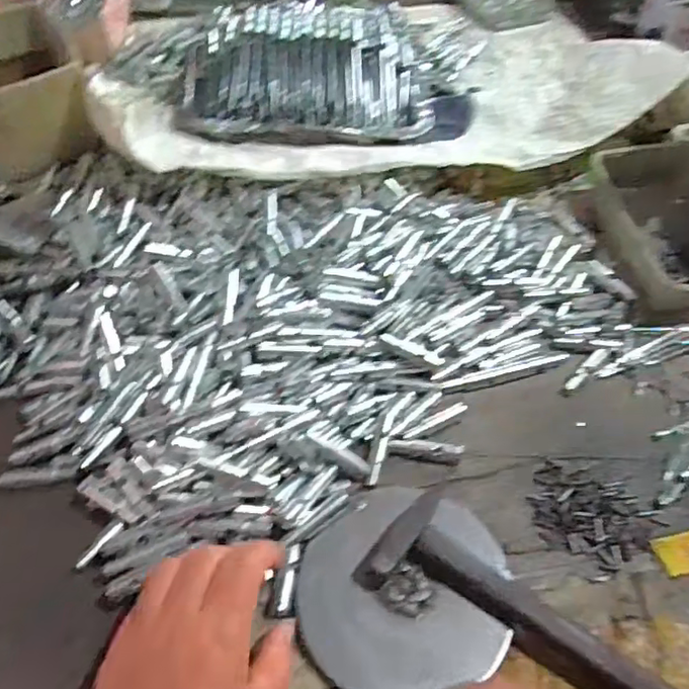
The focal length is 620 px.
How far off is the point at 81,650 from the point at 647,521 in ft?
1.191

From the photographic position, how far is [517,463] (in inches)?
17.31

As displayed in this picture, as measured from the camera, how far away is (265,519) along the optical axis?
0.391 metres

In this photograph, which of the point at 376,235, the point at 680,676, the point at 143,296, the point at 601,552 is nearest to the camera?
the point at 680,676

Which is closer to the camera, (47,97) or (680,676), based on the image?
(680,676)

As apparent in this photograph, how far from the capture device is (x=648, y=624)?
1.211 feet

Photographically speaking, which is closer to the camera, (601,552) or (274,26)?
(601,552)

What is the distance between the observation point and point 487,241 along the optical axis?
0.534m

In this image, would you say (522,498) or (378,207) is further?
(378,207)

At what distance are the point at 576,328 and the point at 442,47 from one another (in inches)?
19.20

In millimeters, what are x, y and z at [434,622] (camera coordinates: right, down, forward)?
(53, 162, 363)

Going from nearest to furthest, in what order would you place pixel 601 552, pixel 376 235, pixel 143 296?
pixel 601 552, pixel 143 296, pixel 376 235

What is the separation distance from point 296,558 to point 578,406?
0.792 feet

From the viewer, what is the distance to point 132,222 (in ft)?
1.803

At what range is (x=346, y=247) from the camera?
20.55 inches

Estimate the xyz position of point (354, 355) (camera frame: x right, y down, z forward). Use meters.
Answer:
(0.008, 0.008, 0.471)

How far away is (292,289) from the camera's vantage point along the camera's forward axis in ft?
1.630

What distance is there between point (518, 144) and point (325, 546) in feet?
1.479

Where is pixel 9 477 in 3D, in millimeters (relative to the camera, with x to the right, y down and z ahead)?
(-232, 92, 428)

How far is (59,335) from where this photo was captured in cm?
49.8

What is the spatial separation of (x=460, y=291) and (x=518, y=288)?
49 millimetres

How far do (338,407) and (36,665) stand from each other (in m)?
0.242

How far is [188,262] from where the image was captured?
0.502 metres
